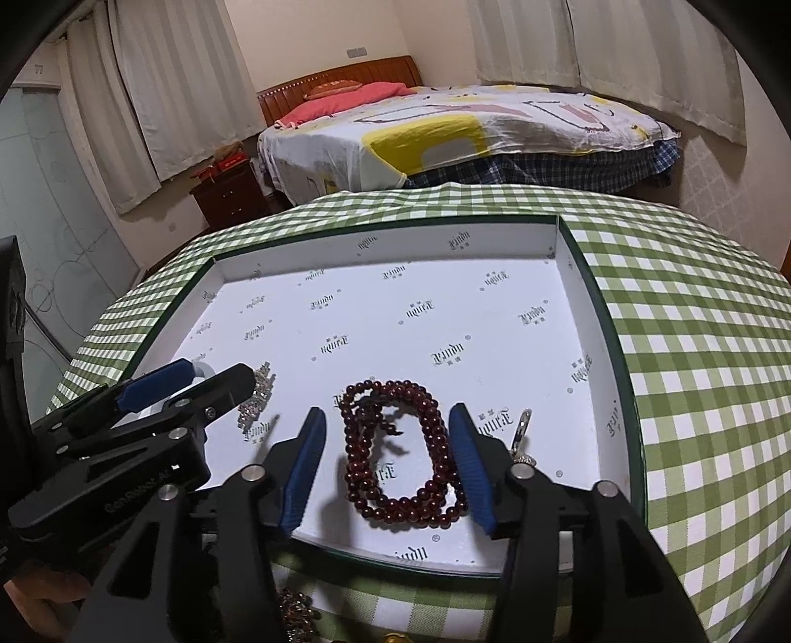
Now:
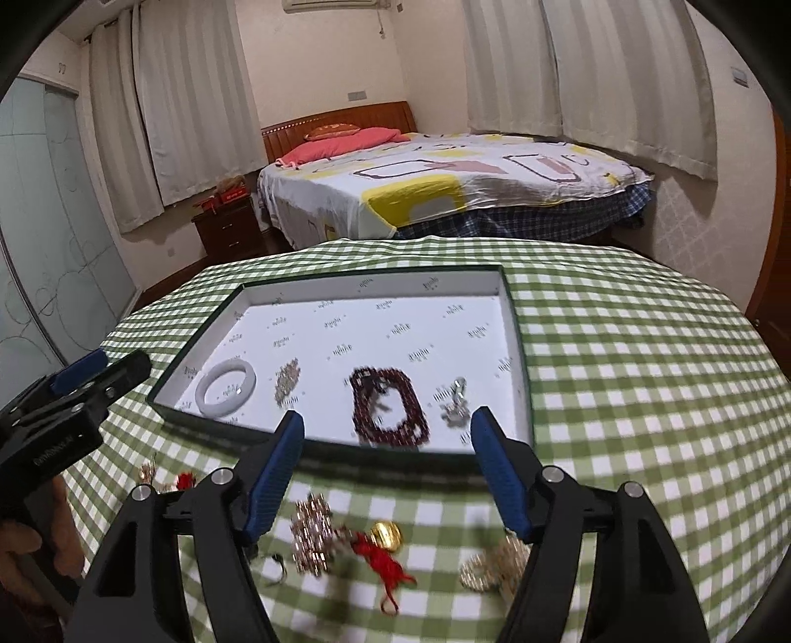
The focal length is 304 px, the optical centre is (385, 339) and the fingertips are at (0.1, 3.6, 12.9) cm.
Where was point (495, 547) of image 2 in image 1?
out of view
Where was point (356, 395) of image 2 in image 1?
[348, 434]
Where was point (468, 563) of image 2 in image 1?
out of view
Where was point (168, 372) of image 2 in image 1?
[127, 375]
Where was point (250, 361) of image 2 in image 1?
[213, 365]
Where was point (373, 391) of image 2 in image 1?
[378, 426]
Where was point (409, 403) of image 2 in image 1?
[435, 445]
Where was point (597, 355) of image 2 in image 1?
[690, 354]
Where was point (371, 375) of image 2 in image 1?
[374, 395]
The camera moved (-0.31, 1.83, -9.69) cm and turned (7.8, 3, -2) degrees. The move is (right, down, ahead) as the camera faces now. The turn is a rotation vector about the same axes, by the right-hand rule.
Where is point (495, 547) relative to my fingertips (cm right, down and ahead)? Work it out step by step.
In image 1: out of view, so can't triangulate
Estimated depth: about 12.6 cm
Right of the camera: about 5.9 cm
Down from the camera: about 11.1 cm
Offset = (right, down, depth) - fingertips = (5.9, 11.1, 12.6) - (0.1, 3.6, 12.9) = (5.8, 7.5, -0.3) cm
Would the fingertips close on that exact spot? no
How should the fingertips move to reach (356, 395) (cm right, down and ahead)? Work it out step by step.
In image 1: (348, 434)
Lens distortion: small
Corrected for the turn = (348, 434) rotated by (-7.8, -3, 2) degrees = (325, 481)
Disparity in y = 481 - 395 = 86 px
Pixels from centre = 481 - 339 = 142 px
Depth = (focal length * move down - pixels from centre * move ahead) / disparity = (304 * 1.83 - 142 * (-9.69)) / 86 = (556.32 - (-1375.98)) / 86 = 1932.3 / 86 = 22.5 cm
Right of the camera = (x - centre x) * depth / focal length = (356 - 385) * 22.5 / 304 = -2.1 cm
Down from the camera = (y - centre y) * depth / focal length = (395 - 339) * 22.5 / 304 = 4.1 cm
Offset = (right, down, depth) - fingertips = (-2.1, 4.1, 22.5) - (0.1, 3.6, 12.9) = (-2.2, 0.5, 9.6) cm
Would the fingertips close on that exact spot? no
